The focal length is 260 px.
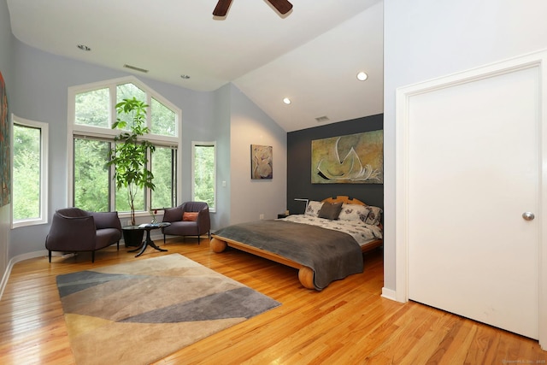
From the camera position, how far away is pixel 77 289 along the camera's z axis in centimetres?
295

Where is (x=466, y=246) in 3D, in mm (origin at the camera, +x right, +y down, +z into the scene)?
(1723, 573, 2318)

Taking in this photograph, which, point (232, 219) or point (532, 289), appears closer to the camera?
point (532, 289)

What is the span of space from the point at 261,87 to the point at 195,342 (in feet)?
15.7

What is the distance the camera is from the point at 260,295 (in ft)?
9.19

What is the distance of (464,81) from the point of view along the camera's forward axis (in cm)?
229

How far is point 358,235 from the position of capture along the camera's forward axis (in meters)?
3.80

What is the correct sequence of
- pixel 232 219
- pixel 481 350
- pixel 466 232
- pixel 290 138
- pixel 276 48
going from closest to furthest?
pixel 481 350 → pixel 466 232 → pixel 276 48 → pixel 232 219 → pixel 290 138

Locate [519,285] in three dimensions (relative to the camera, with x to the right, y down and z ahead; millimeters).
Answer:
(1938, 809, 2045)

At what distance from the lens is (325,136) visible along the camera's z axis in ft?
19.0

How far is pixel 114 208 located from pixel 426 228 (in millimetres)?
5278

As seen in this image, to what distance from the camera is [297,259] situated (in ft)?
9.98

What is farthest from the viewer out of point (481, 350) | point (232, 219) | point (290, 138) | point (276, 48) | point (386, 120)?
point (290, 138)

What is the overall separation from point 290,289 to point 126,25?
4.05m

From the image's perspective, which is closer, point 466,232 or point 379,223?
point 466,232

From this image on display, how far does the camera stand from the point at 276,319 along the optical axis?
2.31 metres

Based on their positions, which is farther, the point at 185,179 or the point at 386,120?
the point at 185,179

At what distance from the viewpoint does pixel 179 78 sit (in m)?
5.41

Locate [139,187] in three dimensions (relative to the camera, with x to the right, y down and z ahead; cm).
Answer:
(-266, 10, 516)

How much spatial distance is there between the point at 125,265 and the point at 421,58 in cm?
454

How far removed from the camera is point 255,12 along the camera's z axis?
10.6 ft

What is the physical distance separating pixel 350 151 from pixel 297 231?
236cm

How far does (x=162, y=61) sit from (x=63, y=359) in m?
4.43
